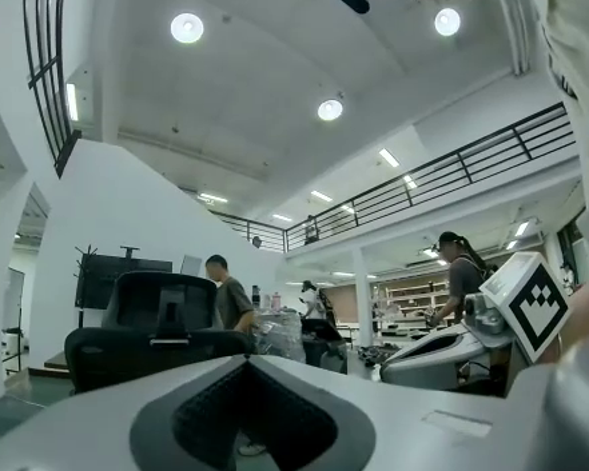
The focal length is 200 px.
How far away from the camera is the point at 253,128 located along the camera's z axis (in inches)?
224.13

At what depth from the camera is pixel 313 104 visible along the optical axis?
16.906ft

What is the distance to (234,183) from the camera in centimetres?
773.2

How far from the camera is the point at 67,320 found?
1.320 metres

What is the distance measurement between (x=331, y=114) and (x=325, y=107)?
20.3cm

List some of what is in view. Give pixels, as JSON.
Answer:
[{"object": "chair", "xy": [154, 320]}]

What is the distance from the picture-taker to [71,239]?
1623 millimetres

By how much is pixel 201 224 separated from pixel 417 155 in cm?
718.1

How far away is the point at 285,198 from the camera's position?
7.506 metres

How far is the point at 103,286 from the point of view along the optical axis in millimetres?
1624

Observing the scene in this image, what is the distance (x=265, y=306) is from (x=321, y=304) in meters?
1.842

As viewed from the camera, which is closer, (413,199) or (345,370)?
(345,370)

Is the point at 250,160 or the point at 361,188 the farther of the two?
the point at 361,188

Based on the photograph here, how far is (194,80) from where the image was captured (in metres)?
3.956

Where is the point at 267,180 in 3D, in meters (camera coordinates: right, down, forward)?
(-1.010, -2.190, 7.894)

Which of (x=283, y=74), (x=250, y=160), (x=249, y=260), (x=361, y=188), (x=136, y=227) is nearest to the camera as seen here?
(x=136, y=227)

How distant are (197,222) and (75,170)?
7.060 feet

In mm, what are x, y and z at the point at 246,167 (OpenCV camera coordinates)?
(-1695, -2550, 7158)
